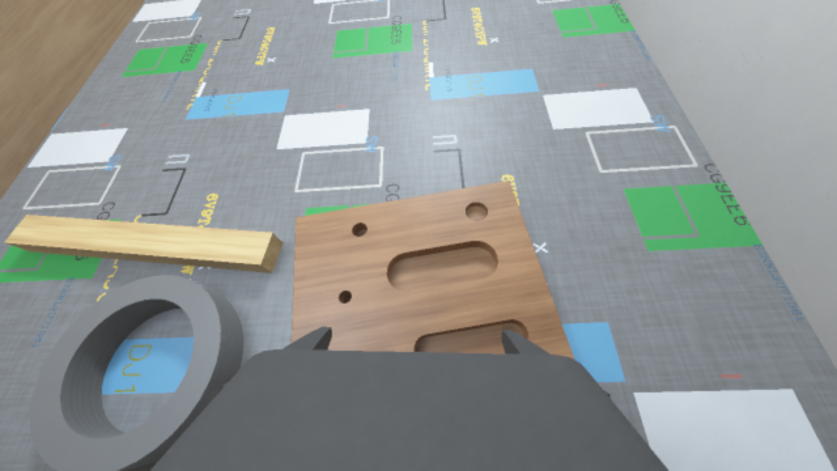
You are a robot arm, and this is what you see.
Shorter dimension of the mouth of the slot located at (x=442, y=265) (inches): 1 inch
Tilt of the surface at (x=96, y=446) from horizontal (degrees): 0 degrees
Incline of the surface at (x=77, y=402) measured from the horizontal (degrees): 90 degrees
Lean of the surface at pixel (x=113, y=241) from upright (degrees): 90 degrees
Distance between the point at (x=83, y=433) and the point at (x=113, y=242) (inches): 5 inches
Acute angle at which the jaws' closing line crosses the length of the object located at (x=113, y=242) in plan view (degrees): 6 degrees
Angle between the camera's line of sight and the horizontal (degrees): 62 degrees
